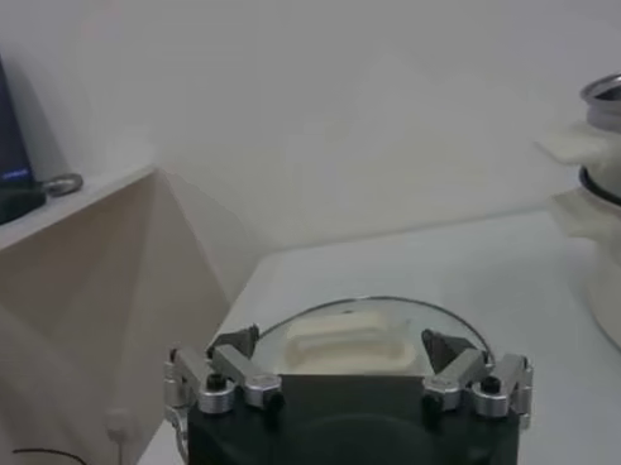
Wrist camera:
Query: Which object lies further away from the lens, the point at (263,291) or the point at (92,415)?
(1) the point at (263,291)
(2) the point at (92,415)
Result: 2
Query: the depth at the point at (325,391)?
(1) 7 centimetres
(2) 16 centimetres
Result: 2
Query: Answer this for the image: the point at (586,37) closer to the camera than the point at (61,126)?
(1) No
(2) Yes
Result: 2
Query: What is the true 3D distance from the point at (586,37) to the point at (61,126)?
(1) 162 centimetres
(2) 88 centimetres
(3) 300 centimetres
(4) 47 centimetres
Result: 2
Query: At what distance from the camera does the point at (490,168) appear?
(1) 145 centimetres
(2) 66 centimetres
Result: 2
